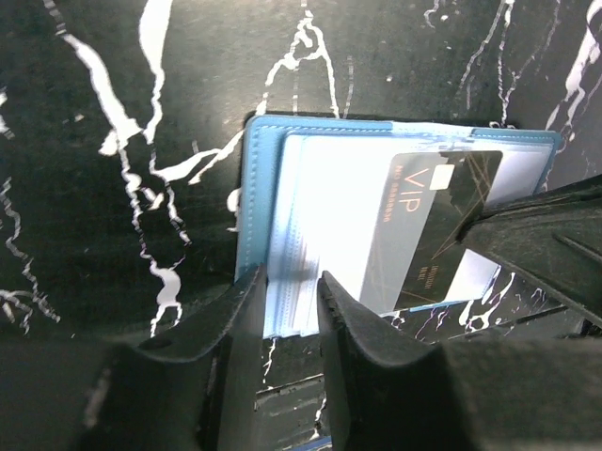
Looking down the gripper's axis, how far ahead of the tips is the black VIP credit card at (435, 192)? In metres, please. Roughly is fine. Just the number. 0.03
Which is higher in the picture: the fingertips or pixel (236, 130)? pixel (236, 130)
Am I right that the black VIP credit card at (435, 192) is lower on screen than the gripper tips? no
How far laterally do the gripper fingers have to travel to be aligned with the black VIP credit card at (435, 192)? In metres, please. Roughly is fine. 0.06 to the right
